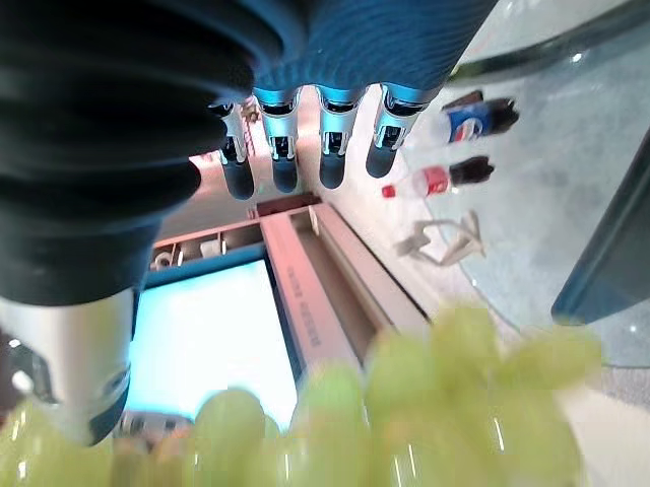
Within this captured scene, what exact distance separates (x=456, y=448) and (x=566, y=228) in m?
0.542

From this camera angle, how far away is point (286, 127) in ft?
0.497

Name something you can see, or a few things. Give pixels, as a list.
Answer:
- grapes (406, 406)

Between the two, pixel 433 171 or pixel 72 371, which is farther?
pixel 433 171

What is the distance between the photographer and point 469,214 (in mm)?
700

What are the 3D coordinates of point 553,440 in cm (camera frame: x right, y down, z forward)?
(5.6, 4.1, 7.3)

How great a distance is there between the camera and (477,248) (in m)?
0.702

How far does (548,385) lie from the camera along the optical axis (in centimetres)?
10.2

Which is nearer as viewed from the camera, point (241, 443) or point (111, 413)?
point (111, 413)

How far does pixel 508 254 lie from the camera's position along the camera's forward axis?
0.632 m

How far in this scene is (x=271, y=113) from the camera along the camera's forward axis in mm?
136

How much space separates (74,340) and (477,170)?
686 mm

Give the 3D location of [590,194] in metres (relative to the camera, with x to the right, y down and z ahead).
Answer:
(0.398, -0.096, 0.454)

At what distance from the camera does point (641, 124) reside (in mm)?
372

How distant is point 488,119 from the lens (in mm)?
518

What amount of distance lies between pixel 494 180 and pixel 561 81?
0.189 metres

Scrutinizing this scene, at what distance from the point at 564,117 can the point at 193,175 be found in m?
0.579
